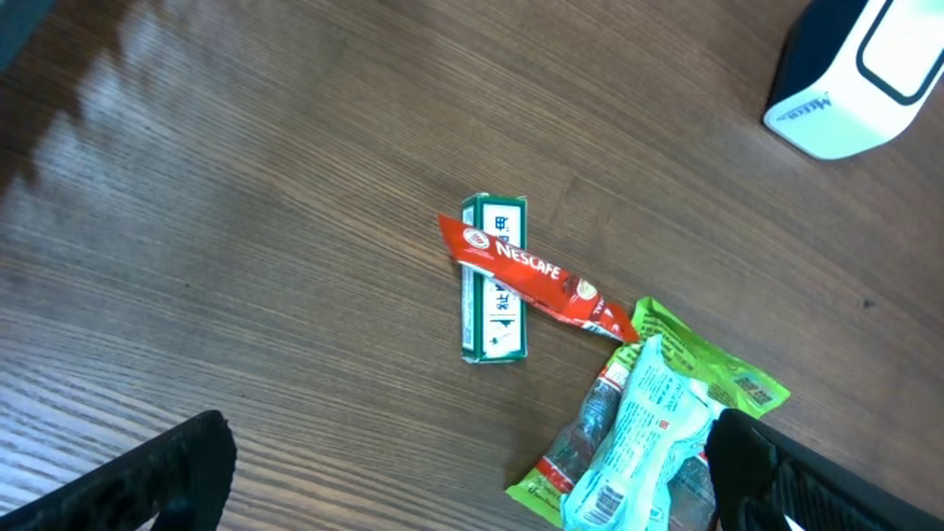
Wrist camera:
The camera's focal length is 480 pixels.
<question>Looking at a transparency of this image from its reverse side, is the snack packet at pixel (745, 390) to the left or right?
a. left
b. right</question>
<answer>a</answer>
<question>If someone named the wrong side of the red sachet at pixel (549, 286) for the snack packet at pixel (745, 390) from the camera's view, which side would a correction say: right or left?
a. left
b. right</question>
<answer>b</answer>
